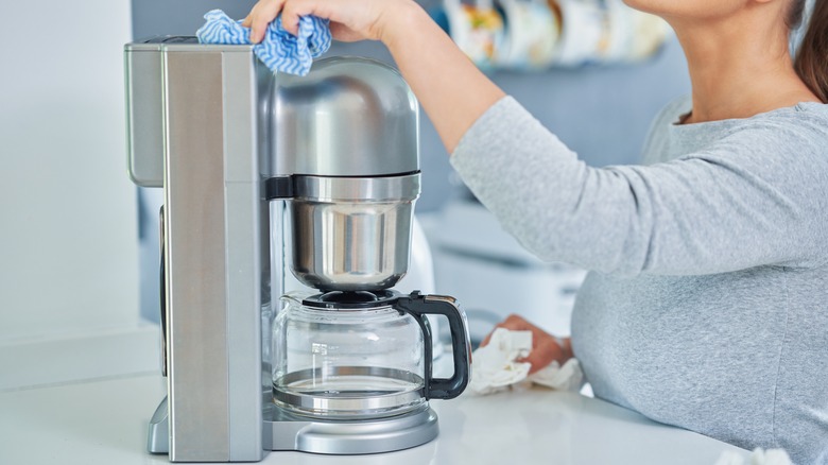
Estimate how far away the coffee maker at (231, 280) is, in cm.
152.6
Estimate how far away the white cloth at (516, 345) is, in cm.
177.1
